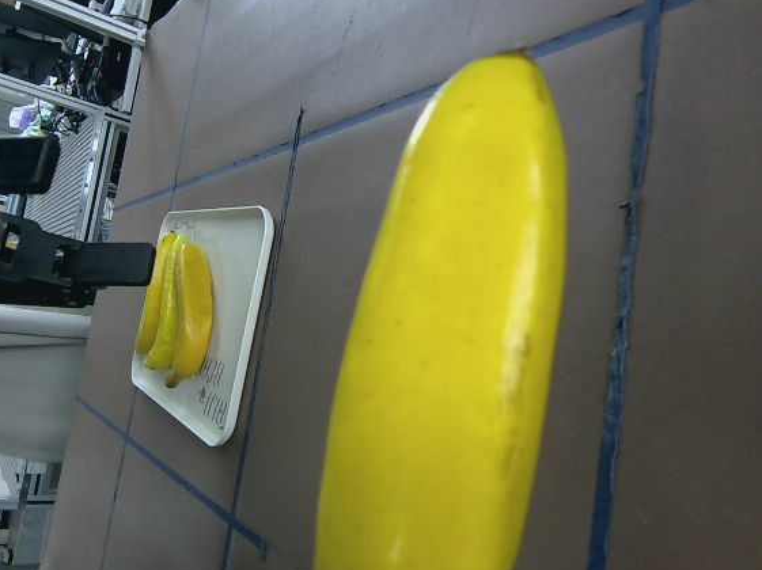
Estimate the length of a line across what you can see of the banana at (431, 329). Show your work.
Physical span: about 3.8 cm
Edges: (355, 317), (553, 348)
Apparent span = sqrt((553 - 355)^2 + (348 - 317)^2) = 200 px
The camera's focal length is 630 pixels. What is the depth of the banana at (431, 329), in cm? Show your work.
Distance = focal length * physical span / apparent span = 630 * 3.8 / 200 = 12.0 cm
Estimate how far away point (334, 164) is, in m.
0.59
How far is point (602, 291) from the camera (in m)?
0.34
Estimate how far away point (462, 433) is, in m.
0.11
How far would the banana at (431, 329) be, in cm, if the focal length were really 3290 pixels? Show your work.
Distance = focal length * physical span / apparent span = 3290 * 3.8 / 200 = 62.5 cm
